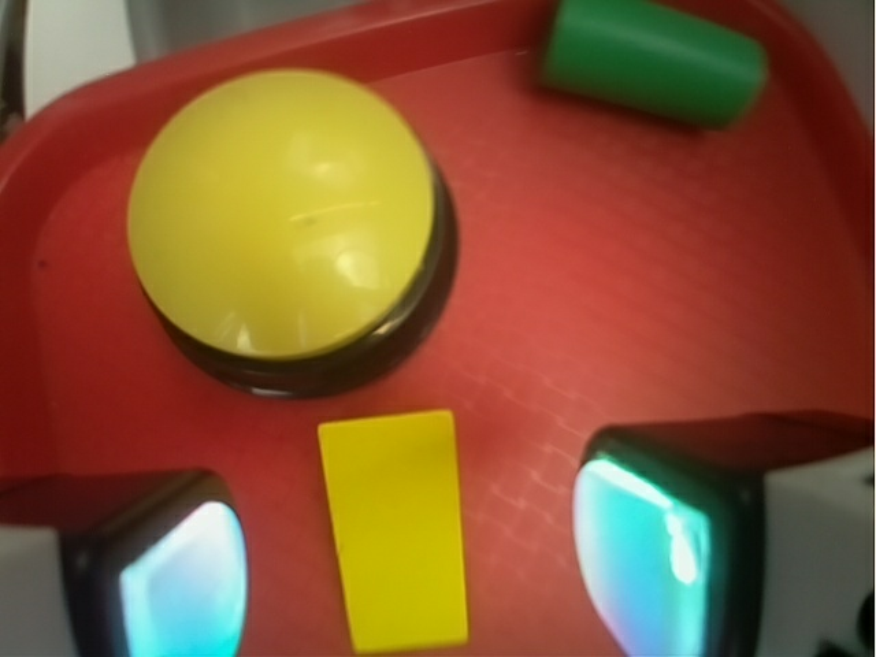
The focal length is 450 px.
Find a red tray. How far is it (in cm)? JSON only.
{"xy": [575, 330], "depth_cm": 13.0}
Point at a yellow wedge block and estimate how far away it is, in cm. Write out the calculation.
Pixel: (393, 526)
Endpoints: (335, 540), (461, 526)
Apparent span = √((461 - 335)² + (540 - 526)²) = 127 px
Real span ≈ 2.9 cm
Depth = focal length × real span / apparent span = 450 × 2.9 / 127 = 10.3 cm
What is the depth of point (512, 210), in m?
0.135
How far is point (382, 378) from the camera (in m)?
0.125
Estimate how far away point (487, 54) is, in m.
0.142
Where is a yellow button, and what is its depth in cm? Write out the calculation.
Pixel: (285, 212)
Endpoints: (127, 214), (433, 214)
Apparent span = 433 - 127 = 306 px
Real span ≈ 6.8 cm
Depth = focal length × real span / apparent span = 450 × 6.8 / 306 = 10.0 cm
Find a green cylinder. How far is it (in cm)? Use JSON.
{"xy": [654, 63], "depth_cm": 12.0}
